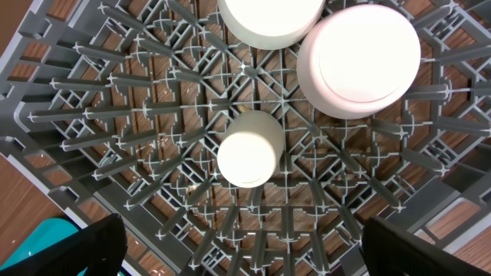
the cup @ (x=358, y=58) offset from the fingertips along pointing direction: 6 in
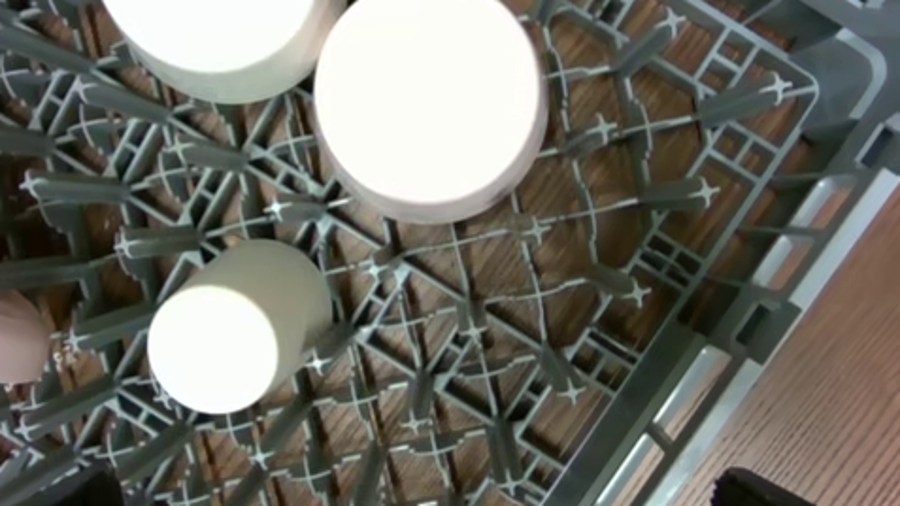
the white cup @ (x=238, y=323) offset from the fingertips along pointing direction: 6 in
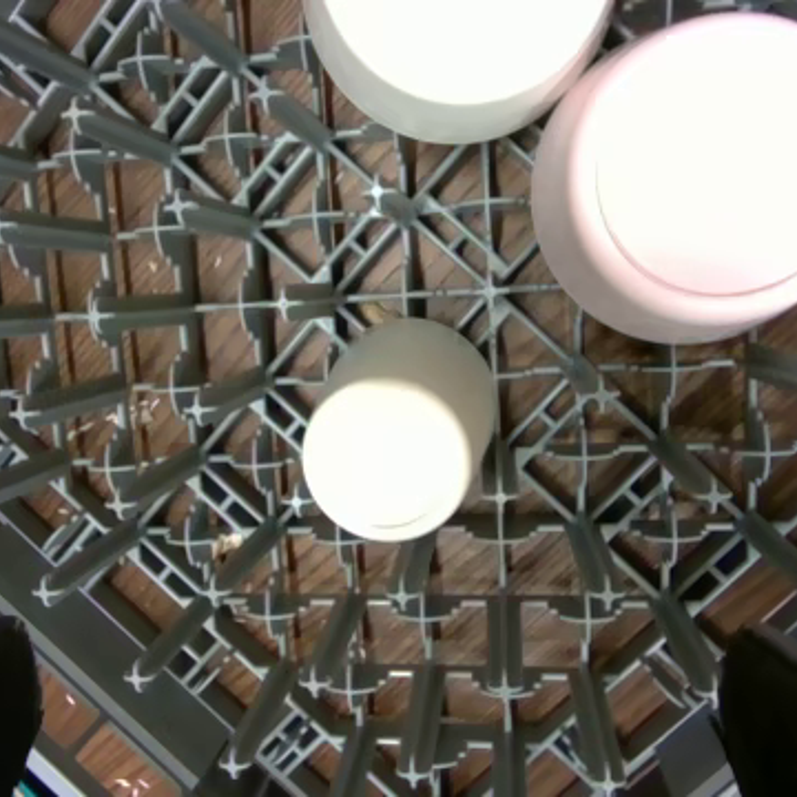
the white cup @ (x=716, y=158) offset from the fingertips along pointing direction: 6 in
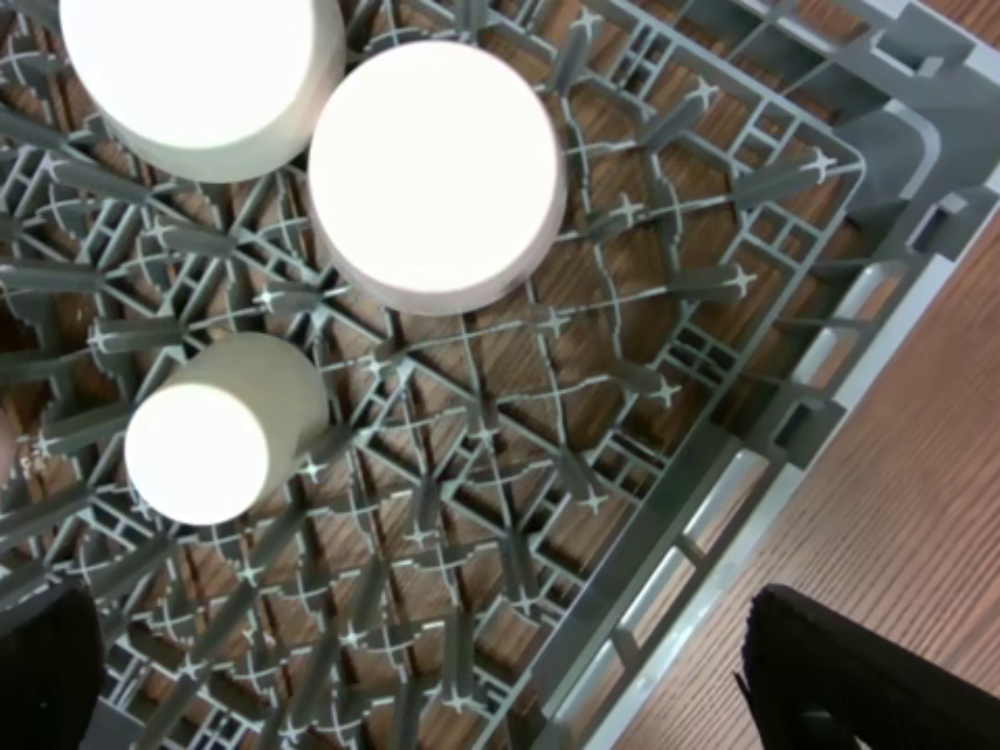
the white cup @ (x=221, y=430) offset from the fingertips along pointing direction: 6 in
